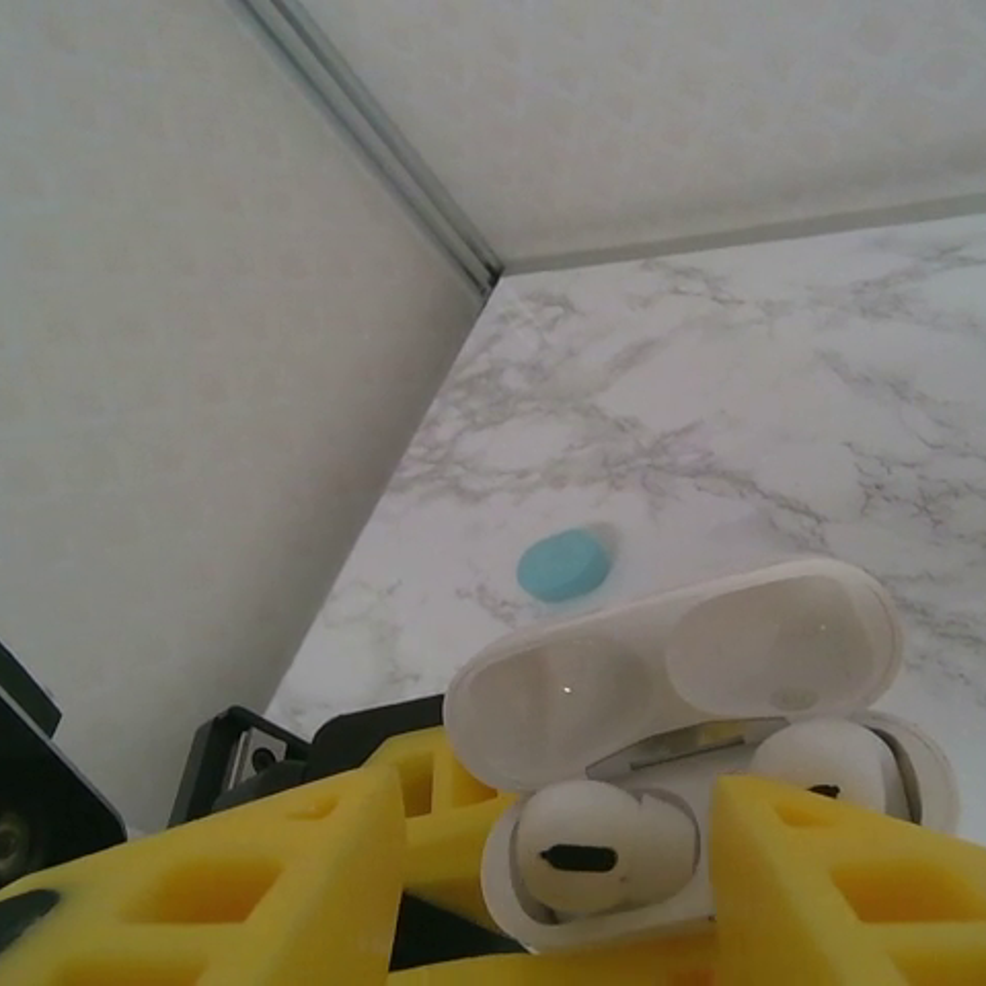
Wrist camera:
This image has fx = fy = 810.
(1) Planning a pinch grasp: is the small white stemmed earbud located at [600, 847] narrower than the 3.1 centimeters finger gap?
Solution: yes
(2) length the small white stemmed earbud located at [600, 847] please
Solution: 2.3 centimeters
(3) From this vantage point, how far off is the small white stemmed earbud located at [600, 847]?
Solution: 9.7 centimeters
